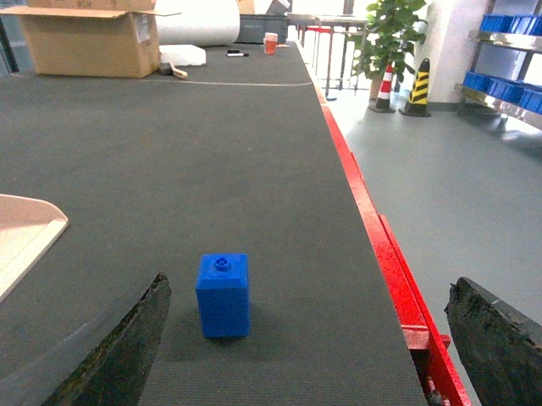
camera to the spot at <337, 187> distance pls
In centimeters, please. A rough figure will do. Its depth is about 62 centimeters.
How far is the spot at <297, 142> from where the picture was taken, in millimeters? I'd estimate 820 millimeters.
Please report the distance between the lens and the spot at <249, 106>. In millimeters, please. It's about 1081 millimeters away.
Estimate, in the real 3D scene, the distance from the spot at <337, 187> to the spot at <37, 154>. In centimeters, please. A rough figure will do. They're about 64 centimeters apart.
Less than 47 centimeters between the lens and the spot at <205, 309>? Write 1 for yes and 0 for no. 1
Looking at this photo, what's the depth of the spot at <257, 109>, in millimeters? About 1054 millimeters.
